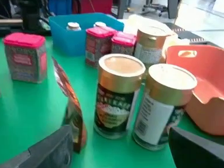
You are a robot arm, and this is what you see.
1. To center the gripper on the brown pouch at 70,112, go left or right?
The answer is left.
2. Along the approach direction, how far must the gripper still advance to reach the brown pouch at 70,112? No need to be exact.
The brown pouch at 70,112 is 12 cm ahead.
